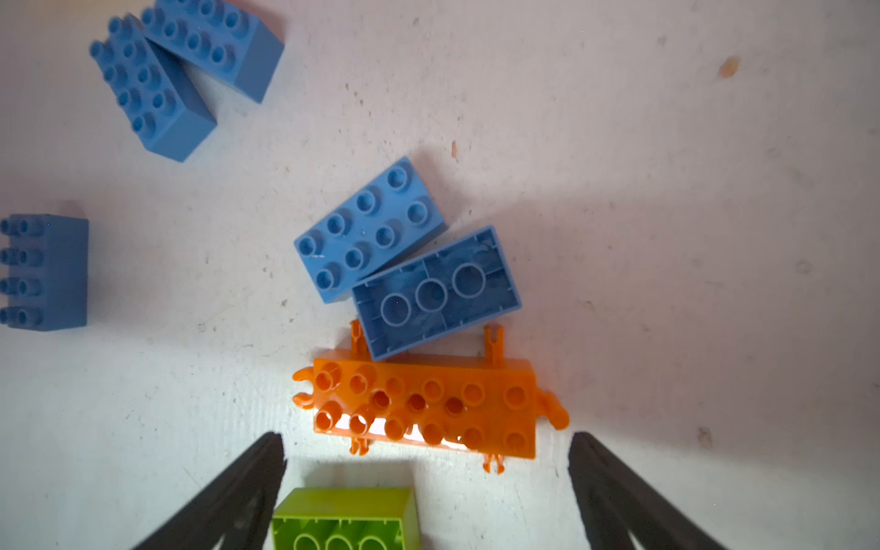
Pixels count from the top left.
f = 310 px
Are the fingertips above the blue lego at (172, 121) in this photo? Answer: No
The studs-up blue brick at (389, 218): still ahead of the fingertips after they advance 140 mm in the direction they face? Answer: No
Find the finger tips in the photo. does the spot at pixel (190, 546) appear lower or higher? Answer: Lower
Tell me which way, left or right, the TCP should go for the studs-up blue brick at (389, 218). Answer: Left
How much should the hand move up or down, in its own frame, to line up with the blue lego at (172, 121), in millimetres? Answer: 83 mm up
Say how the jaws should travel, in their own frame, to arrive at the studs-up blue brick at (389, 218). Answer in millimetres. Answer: 17 mm to the left, 49 mm up and 65 mm forward
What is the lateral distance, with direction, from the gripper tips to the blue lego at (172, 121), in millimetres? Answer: 130 mm to the left
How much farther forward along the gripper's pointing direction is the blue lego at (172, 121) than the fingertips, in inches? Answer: About 4.3 in
